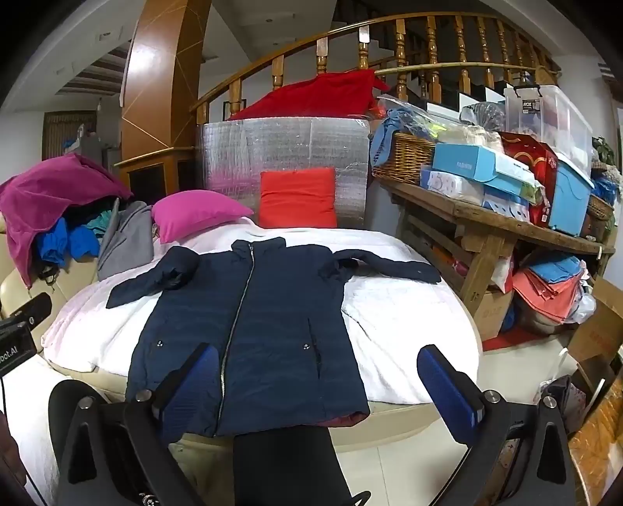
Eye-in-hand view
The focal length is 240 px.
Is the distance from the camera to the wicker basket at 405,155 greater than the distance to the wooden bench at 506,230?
Yep

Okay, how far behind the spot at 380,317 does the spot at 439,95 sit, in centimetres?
Roughly 56.9 centimetres

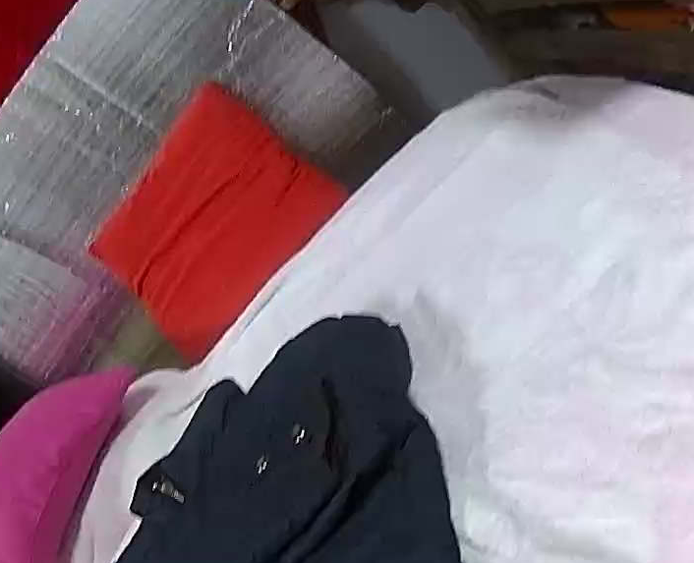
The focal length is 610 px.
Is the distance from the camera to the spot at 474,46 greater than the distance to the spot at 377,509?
Yep

